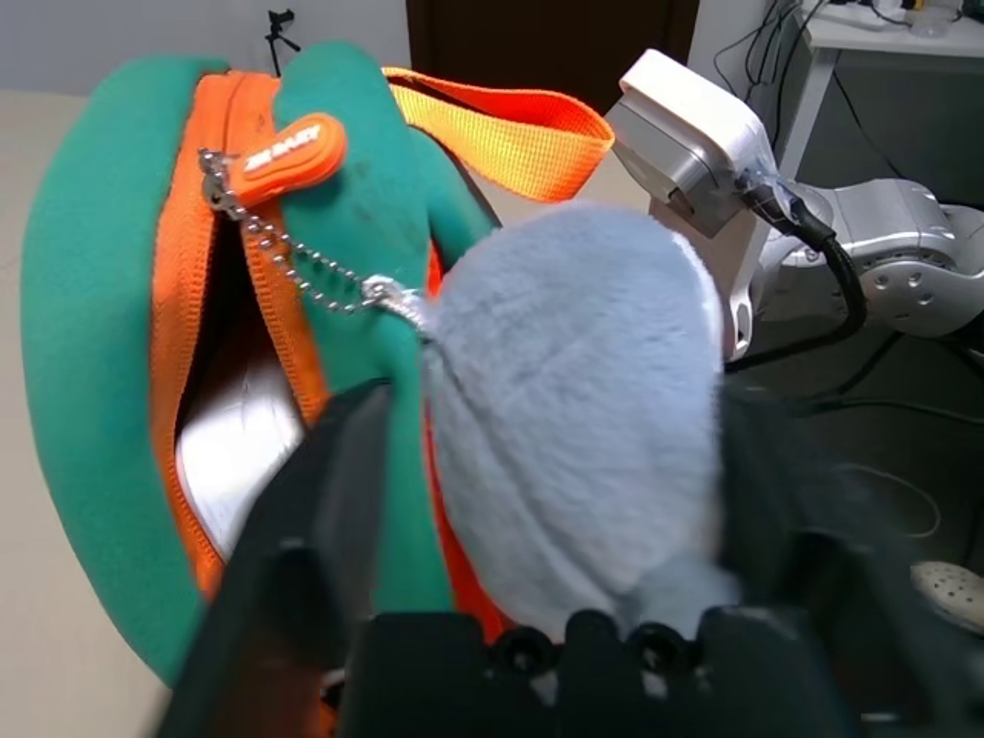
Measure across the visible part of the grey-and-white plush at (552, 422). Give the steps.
Real size ≈ 4.8 cm
Edges: (433, 429), (717, 413)
Size in pixels = √((717 - 433)² + (429 - 413)²) = 284 px
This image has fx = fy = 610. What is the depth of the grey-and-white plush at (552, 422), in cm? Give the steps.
Distance = focal length · real size / size in pixels = 610 · 4.8 / 284 = 10.3 cm
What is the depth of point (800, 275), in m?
0.247
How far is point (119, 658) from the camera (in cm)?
26.1
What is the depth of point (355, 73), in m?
0.136
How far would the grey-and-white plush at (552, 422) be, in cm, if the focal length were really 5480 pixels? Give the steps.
Distance = focal length · real size / size in pixels = 5480 · 4.8 / 284 = 92.6 cm
